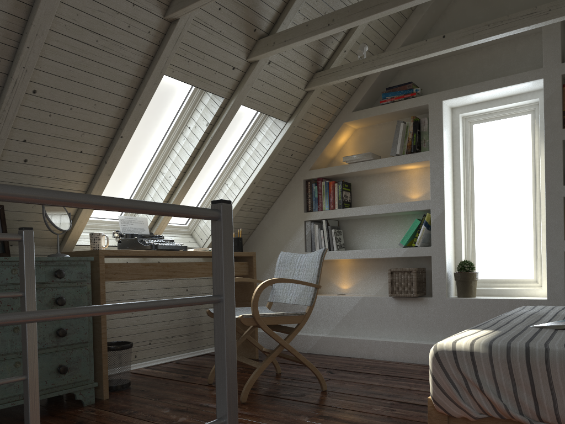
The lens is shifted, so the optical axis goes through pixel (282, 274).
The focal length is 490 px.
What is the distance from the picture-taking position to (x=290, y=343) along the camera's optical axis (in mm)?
3948

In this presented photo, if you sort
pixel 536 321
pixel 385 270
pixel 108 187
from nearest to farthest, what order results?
1. pixel 536 321
2. pixel 108 187
3. pixel 385 270

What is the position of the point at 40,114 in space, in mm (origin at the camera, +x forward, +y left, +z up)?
(2272, 1136, 754)

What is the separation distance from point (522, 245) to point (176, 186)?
2.37 metres

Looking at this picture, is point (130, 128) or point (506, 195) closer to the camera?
point (130, 128)

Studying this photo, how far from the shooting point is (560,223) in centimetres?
287

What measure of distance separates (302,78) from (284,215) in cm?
118

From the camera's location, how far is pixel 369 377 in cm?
295

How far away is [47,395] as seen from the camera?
7.60ft

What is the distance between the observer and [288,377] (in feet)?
9.88

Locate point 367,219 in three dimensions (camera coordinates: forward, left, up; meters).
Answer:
(3.82, -0.67, 0.44)

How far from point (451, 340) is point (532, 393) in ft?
0.87

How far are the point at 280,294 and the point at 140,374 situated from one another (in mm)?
1099

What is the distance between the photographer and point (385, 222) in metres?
3.73

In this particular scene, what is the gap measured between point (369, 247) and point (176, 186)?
1.55m

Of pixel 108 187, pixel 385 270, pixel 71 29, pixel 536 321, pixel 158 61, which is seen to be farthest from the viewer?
pixel 385 270

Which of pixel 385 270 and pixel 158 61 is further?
pixel 385 270

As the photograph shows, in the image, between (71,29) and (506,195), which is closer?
(71,29)

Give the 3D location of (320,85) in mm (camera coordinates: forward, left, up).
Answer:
(3191, -252, 1248)

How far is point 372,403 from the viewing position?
241 centimetres

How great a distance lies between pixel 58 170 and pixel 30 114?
14.7 inches

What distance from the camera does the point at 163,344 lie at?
3.62 m

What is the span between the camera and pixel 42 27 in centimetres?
196
